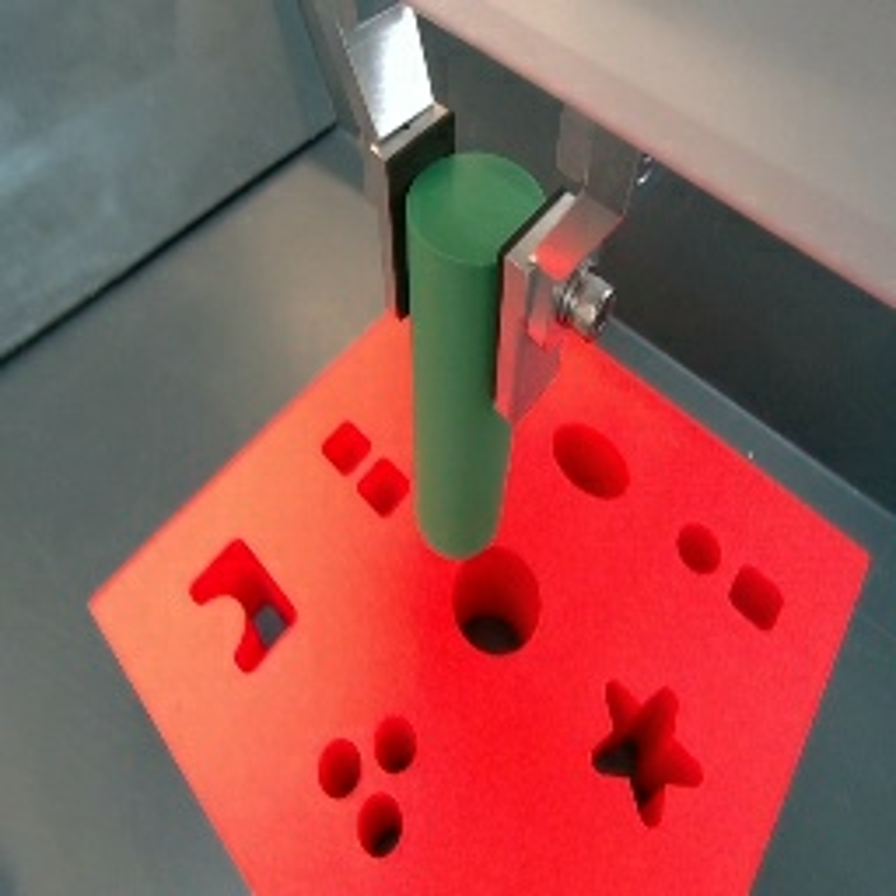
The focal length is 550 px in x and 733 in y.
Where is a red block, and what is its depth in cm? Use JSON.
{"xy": [670, 621], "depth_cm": 21.2}
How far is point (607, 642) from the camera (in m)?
0.21
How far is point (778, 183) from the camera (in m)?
0.07
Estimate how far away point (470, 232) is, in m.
0.12
